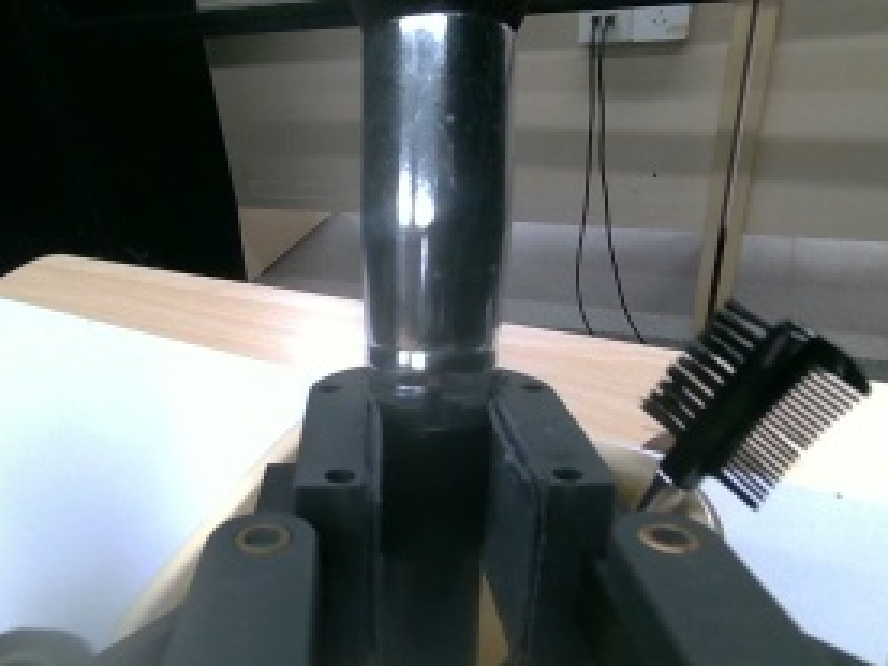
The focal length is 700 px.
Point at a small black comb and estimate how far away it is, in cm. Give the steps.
Position in the image: (760, 384)
Opposite edges: (674, 365), (784, 469)
Apparent span = sqrt((784 - 674)^2 + (469 - 365)^2) = 151 px
Real span: about 2.2 cm
Depth = focal length * real span / apparent span = 700 * 2.2 / 151 = 10.2 cm
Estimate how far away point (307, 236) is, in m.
2.09
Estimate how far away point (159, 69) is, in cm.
115.7
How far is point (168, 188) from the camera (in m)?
1.28
